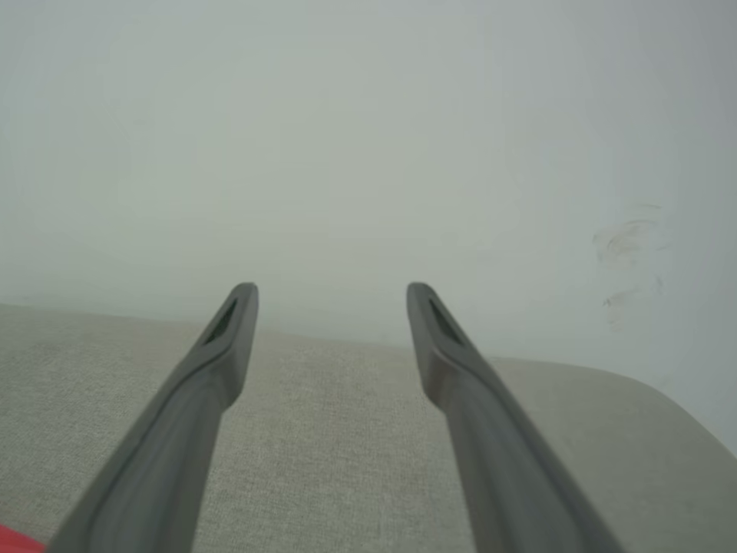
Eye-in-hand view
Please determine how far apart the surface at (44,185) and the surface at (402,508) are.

80.2 centimeters

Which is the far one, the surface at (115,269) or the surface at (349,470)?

the surface at (115,269)

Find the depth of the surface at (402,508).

26.2 centimeters

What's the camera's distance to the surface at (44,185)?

62.8 centimeters

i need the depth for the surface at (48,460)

25.3 centimeters

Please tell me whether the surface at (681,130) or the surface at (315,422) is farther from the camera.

the surface at (681,130)

